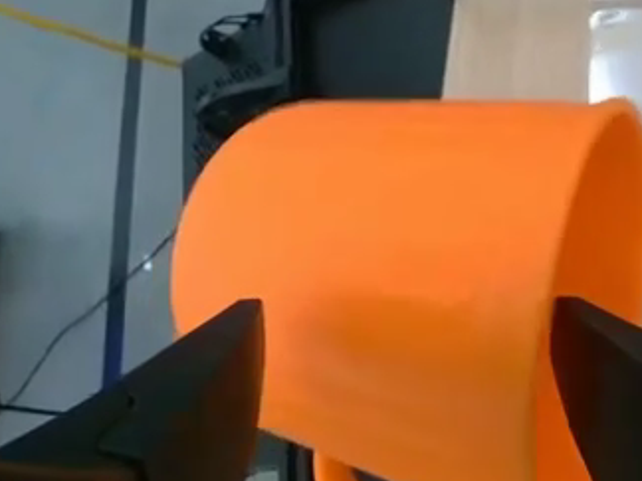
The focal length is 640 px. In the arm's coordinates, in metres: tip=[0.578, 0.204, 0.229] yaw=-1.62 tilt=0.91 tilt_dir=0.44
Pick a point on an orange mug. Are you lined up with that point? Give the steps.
Orange mug: pixel (401, 216)
Where the gripper would land, going straight down: (415, 333)
Gap right in the image ≈ 0.000 m
Gap up in the image ≈ 0.022 m
Image right, in the arm's axes = (cos(yaw), sin(yaw)) = (cos(-1.62), sin(-1.62)) = (-0.049, -0.999)
Image up, in the arm's axes = (-sin(yaw), cos(yaw)) = (0.999, -0.049)
Move = gap right × image right + gap up × image up = 0.000 × (-0.049, -0.999) + 0.022 × (0.999, -0.049) = (0.022, -0.001) m
Target = tip + move = (0.578, 0.204) + (0.022, -0.001) = (0.600, 0.203) m
Length of the move = √(0.022² + (-0.001)²) = 0.022 m
Lined up (within 0.02 m)? 0.022 ≥ 0.02, so no
